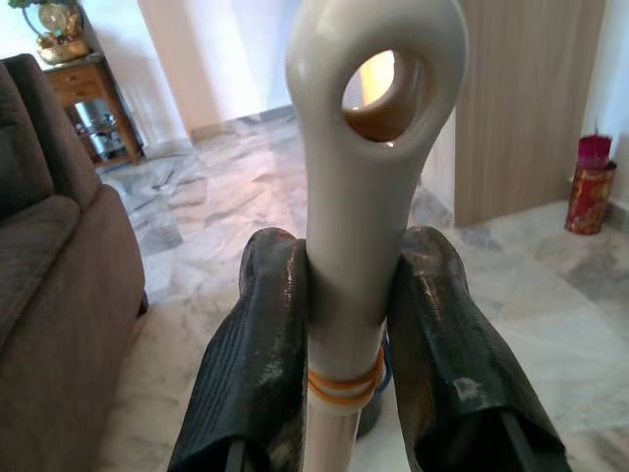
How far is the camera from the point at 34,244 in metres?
0.789

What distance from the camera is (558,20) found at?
1.039 m

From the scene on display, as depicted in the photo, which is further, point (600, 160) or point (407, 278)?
point (600, 160)

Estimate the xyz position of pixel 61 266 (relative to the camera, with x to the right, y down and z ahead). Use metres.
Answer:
(-0.524, 0.067, 0.811)

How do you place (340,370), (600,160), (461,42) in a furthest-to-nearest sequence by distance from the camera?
(600,160), (340,370), (461,42)

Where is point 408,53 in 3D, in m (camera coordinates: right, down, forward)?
(0.014, -0.028, 0.062)

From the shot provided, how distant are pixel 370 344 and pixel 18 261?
88.7 centimetres

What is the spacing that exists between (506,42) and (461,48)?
3.905 feet

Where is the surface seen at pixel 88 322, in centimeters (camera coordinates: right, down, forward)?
(-48.9, 18.8, 84.8)

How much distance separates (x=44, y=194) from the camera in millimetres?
890

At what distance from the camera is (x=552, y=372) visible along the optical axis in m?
0.878

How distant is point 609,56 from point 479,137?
390 mm

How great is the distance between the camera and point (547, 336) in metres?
0.943

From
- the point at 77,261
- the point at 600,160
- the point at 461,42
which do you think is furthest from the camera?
the point at 600,160

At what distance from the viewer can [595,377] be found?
0.859 m

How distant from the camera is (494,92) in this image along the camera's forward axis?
1128 mm

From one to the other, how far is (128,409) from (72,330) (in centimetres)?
29.8

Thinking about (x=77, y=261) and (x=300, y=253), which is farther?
(x=77, y=261)

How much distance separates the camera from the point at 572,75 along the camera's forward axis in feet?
3.735

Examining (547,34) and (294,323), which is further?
(547,34)

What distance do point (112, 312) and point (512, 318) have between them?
978mm

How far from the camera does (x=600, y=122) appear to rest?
3.897ft

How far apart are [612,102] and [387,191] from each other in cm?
139.1
